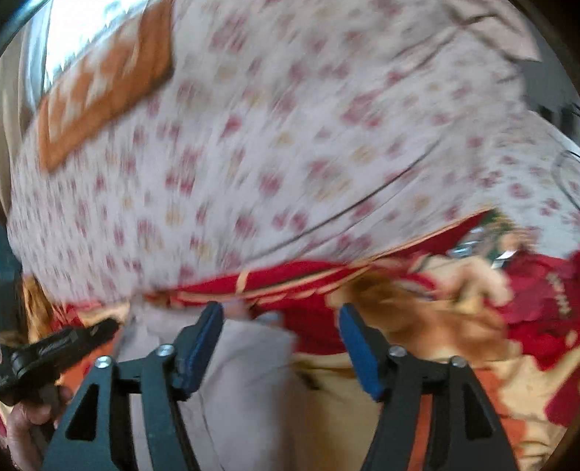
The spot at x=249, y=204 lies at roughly 10.6 in from the camera.
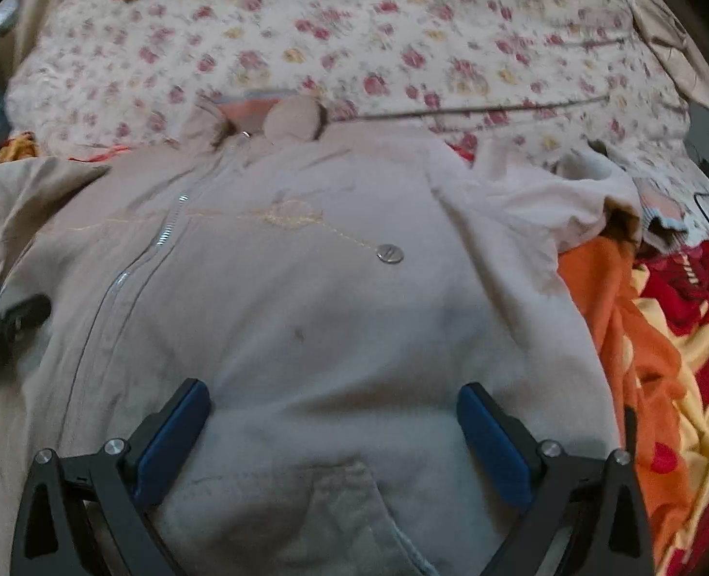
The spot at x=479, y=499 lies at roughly 3.0 in from the camera.
